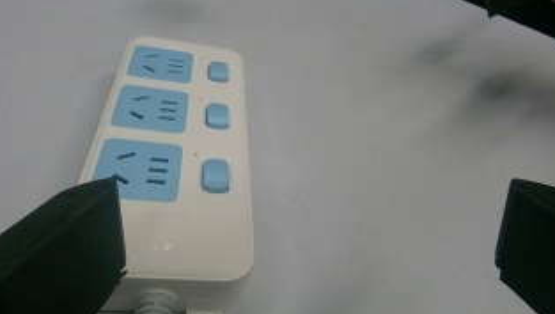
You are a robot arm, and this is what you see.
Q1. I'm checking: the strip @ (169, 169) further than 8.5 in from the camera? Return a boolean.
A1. False

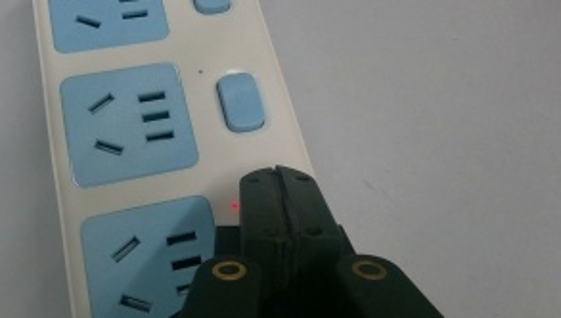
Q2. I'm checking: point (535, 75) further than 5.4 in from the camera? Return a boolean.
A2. True

